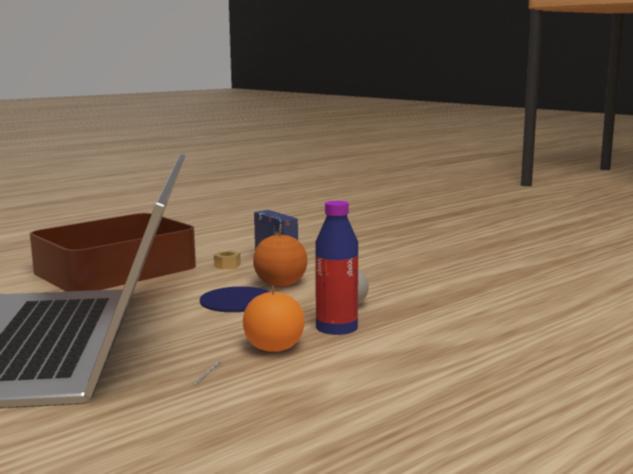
**Which sits closer to the camera, the bottle @ (x=336, y=272) or the nut @ (x=227, y=260), in this frame? Format: JSON**
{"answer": "bottle"}

**Please determine how far apart the nut @ (x=227, y=260) and pixel (x=441, y=189) are. In centimetres, please. Format: JSON**
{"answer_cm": 81.8}

**Checking: how far is the coaster @ (x=230, y=299) from my camera right now (centimetres)? Format: JSON**
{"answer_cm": 108.7}

**Does pixel (x=313, y=421) appear deeper in the image than the bin @ (x=110, y=257)? Format: JSON**
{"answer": false}

**how far the coaster @ (x=230, y=299) from the bottle @ (x=336, y=272)
In centimetres, please. Format: JSON**
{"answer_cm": 21.2}

**What's the 3D distance pixel (x=168, y=314) to the bin @ (x=110, y=257) (centimetres)? Format: JSON**
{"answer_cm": 16.9}

